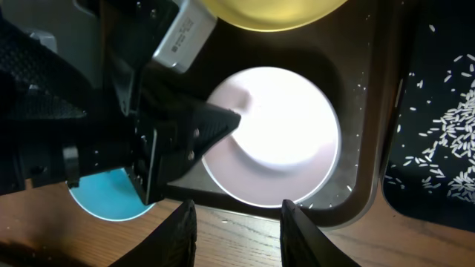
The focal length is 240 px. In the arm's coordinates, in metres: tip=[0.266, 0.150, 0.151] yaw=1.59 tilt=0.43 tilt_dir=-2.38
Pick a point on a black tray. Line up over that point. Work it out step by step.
Black tray: pixel (438, 47)
Where the gripper would land: (282, 150)
Gap right in the picture ≈ 0.125 m
Gap up in the picture ≈ 0.094 m
Picture right, in the arm's axes = (cos(yaw), sin(yaw)) = (cos(1.59), sin(1.59)) = (-0.019, 1.000)
Picture up, in the arm's axes = (-sin(yaw), cos(yaw)) = (-1.000, -0.019)
Move = gap right × picture right + gap up × picture up = 0.125 × (-0.019, 1.000) + 0.094 × (-1.000, -0.019) = (-0.096, 0.123) m
Goal = tip + move = (0.266, 0.150) + (-0.096, 0.123) = (0.170, 0.273) m
Distance to move = √((-0.096)² + 0.123²) = 0.156 m
Lined up already (within 0.02 m)? 0.156 ≥ 0.02, so no
